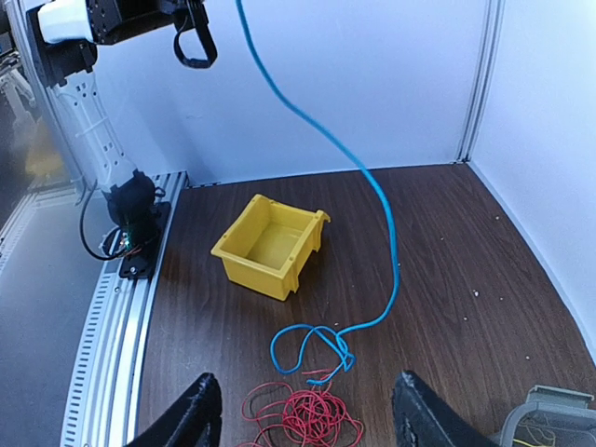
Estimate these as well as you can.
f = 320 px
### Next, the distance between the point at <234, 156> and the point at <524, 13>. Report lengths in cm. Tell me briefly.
Estimated: 72.0 cm.

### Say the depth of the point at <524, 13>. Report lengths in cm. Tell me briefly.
Close to 42.3 cm.

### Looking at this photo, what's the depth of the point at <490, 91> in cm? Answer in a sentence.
Its depth is about 60.9 cm.

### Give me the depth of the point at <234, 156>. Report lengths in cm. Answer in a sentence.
It's roughly 71.9 cm from the lens.

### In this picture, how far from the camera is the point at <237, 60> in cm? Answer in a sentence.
Its depth is about 56.2 cm.

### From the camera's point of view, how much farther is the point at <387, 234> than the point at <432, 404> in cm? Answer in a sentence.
It's 49.1 cm deeper.

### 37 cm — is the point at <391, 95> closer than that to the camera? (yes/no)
No.

